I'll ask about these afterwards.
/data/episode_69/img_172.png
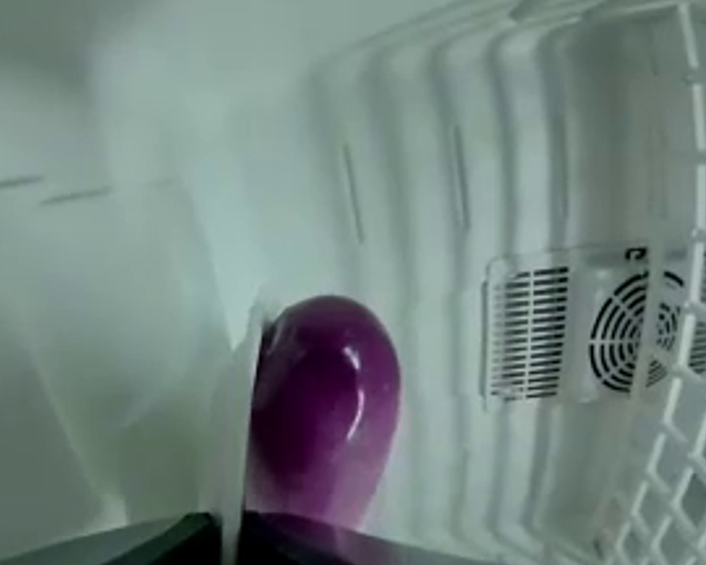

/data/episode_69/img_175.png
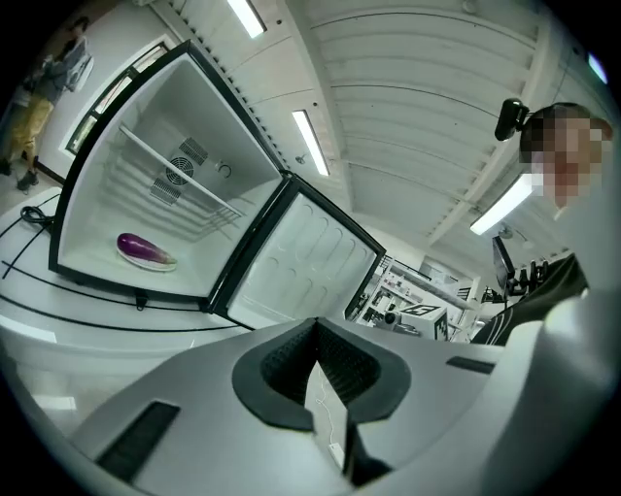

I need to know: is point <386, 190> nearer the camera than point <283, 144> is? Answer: yep
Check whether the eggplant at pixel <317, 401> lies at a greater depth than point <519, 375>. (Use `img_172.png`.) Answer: nope
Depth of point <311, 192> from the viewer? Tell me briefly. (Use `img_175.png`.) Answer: About 0.411 m from the camera.
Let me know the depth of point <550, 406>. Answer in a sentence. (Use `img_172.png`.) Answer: It's 0.278 m away.
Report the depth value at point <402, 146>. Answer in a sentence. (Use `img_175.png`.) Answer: It's 1.467 m away.
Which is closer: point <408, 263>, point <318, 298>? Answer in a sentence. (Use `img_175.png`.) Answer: That's point <318, 298>.
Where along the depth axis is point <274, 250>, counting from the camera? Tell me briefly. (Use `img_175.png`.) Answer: Estimated at 0.400 m.
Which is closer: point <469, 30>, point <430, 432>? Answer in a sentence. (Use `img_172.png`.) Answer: The closer one is point <469, 30>.
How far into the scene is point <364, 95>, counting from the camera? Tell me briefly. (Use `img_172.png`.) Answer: Roughly 0.218 m from the viewpoint.
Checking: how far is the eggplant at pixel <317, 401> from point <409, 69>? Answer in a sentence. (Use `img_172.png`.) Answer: The distance is about 0.185 m.
